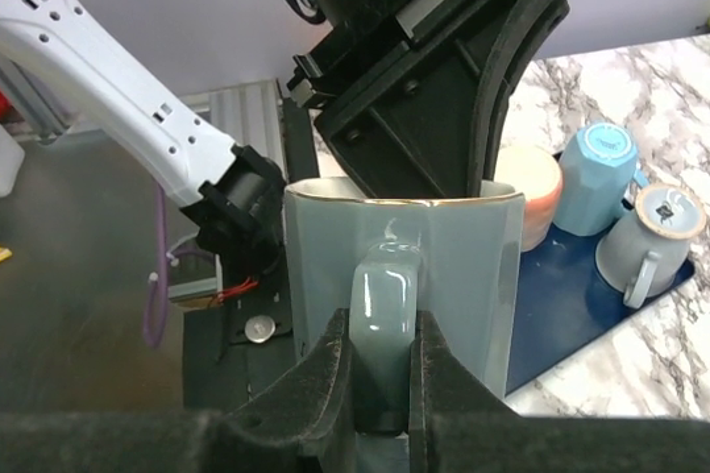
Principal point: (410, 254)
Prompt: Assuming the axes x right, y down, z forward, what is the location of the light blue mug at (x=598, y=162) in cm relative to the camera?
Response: (18.4, -9.0, 50.5)

